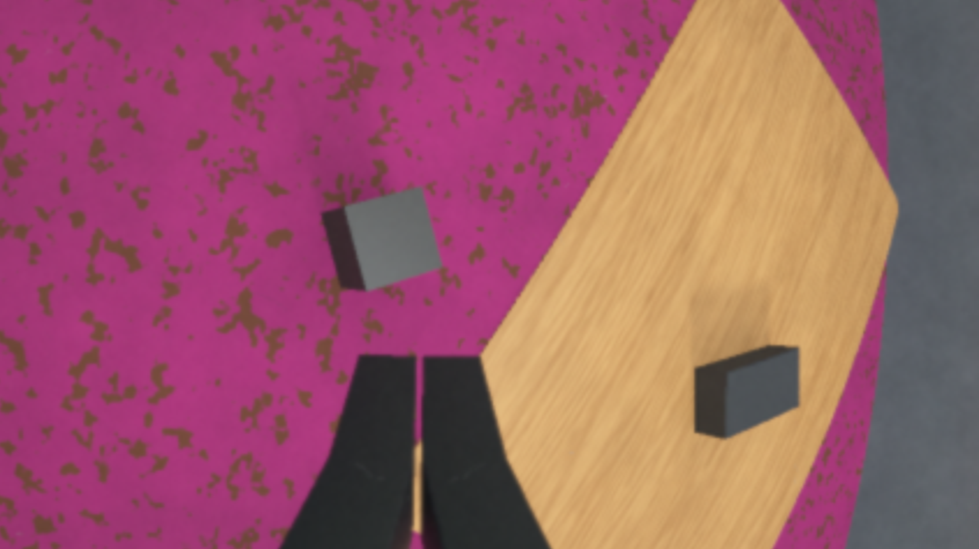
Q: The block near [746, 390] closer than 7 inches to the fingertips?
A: no
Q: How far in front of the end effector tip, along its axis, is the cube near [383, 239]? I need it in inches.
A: around 5.6 inches
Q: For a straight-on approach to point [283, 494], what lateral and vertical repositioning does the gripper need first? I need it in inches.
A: left by 2.3 inches and down by 6.0 inches
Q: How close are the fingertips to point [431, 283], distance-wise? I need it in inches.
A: around 7.6 inches
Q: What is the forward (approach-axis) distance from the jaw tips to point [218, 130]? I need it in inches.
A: around 6.6 inches
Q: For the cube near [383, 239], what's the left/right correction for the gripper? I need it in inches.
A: left by 0.6 inches
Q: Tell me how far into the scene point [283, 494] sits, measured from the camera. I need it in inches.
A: around 10.0 inches
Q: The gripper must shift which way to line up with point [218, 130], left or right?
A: left
